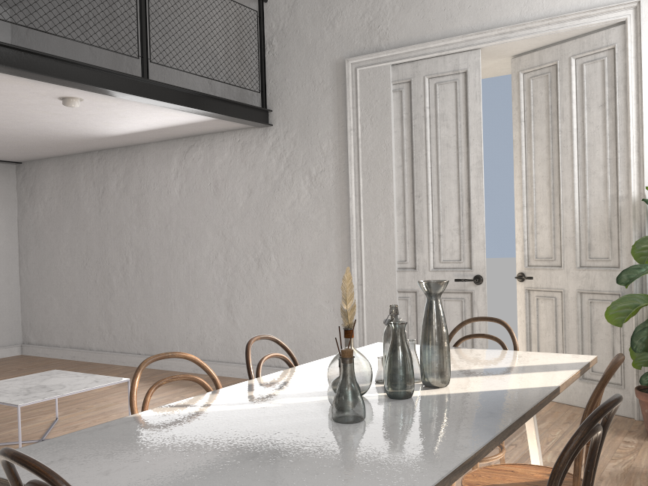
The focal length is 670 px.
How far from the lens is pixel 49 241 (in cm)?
827

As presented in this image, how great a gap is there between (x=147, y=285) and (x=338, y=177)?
8.85 feet

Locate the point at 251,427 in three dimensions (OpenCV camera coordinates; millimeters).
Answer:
(-210, 537, 1926)

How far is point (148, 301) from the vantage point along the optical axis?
7339 mm

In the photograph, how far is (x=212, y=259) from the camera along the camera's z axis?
6.81m

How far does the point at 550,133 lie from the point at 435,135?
90cm

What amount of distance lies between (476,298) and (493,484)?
10.2 ft

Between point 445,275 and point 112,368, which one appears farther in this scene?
point 112,368

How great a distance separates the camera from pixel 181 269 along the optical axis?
23.1 ft

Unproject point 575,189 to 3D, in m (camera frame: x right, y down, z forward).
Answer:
(1.92, -0.41, 5.04)

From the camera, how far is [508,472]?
2.41 m

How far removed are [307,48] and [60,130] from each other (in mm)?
2485

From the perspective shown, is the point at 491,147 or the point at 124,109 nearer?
the point at 124,109

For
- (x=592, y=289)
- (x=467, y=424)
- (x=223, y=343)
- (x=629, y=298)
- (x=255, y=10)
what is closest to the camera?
(x=467, y=424)

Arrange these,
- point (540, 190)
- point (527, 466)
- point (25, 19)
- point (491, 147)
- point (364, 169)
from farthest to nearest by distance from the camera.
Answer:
point (491, 147), point (25, 19), point (364, 169), point (540, 190), point (527, 466)

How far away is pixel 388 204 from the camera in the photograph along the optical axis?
5.71 m

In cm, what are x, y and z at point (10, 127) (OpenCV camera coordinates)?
(-288, -106, 618)

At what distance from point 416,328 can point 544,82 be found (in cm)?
225

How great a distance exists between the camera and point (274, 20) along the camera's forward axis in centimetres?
634

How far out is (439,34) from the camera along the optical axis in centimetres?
543

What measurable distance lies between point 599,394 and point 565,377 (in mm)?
468

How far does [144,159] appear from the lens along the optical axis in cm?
733

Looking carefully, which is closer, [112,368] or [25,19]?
[112,368]
